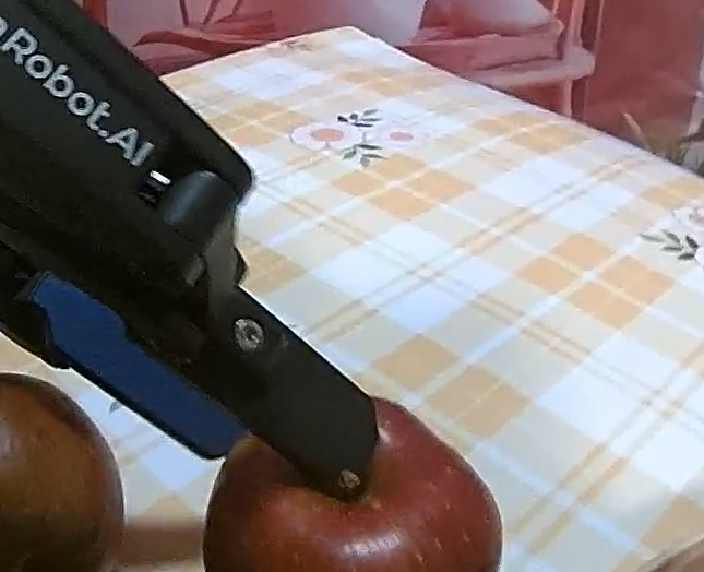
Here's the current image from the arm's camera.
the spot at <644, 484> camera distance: 22.2 centimetres
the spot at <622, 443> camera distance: 23.6 centimetres
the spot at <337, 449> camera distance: 12.5 centimetres
